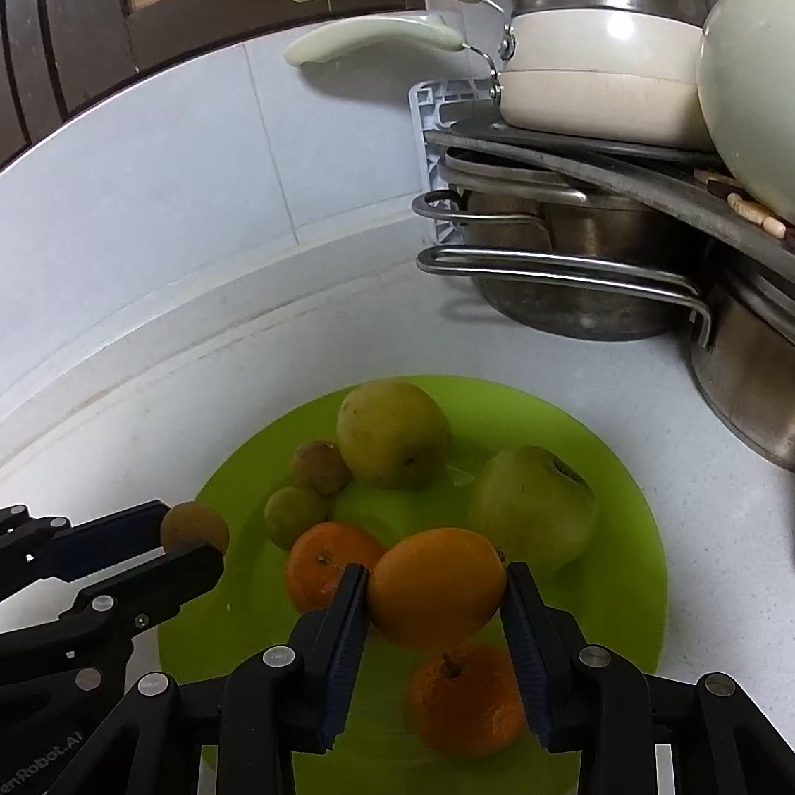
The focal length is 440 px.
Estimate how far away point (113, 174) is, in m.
0.216
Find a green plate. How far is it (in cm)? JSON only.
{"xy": [380, 788], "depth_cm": 11.6}
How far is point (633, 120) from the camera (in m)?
0.159
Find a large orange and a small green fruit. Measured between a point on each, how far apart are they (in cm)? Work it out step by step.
Large orange: pixel (438, 584), depth ≈ 10.2 cm
Small green fruit: pixel (294, 512), depth ≈ 18.0 cm
Gap in the image plane ≈ 6.2 cm
Depth gap = 18.0 - 10.2 = 7.8 cm
Straight-line distance = √(gap in the image plane² + depth gap²) = √(6.2² + 7.8²) = 10.0 cm
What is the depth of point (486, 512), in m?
0.156
